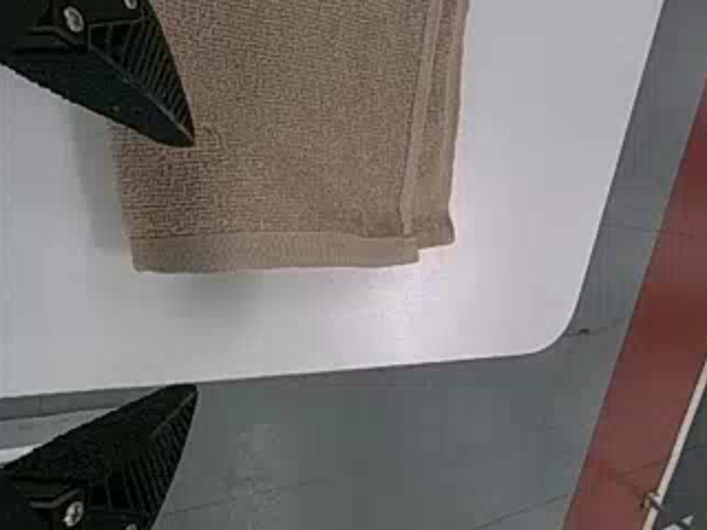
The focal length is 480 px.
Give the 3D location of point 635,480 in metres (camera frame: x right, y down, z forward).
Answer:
(1.456, 1.114, 2.371)

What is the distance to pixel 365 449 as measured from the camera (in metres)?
1.43

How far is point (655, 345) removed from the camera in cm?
205.6

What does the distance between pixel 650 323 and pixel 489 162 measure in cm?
209.0

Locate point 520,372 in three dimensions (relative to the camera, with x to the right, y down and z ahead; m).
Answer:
(0.593, 0.380, 1.665)

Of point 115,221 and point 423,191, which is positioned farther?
point 423,191

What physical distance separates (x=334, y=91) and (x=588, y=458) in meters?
2.34

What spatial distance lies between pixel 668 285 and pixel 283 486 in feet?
5.71

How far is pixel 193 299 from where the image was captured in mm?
239

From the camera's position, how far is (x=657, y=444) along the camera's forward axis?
2381mm

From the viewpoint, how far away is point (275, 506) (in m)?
1.34

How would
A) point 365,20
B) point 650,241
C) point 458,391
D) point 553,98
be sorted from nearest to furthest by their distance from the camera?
point 365,20, point 553,98, point 458,391, point 650,241

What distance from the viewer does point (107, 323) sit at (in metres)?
0.23

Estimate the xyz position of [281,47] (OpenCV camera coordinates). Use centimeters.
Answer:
(-3.2, -9.8, 21.7)

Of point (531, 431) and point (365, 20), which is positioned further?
point (531, 431)

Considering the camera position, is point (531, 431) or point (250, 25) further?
point (531, 431)

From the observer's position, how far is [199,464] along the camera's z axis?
119.7 centimetres

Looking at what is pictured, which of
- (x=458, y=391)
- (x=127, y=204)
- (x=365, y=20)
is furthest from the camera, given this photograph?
(x=458, y=391)

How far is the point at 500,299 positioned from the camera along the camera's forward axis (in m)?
0.34

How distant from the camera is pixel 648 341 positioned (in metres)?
2.02

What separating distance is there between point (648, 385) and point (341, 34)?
2.45 meters

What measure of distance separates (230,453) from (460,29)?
1.20 meters

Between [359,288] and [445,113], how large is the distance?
4.32 inches
